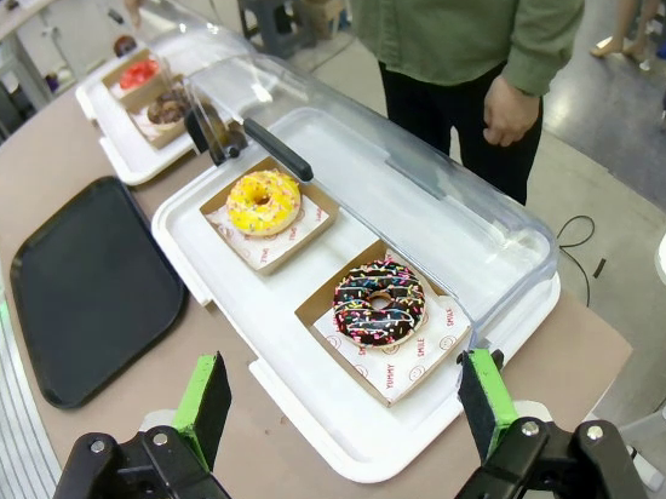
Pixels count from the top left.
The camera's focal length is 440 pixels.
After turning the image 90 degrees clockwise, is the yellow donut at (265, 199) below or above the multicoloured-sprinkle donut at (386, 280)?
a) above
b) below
a)
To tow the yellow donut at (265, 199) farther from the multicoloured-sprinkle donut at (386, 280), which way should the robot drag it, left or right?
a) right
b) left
b)
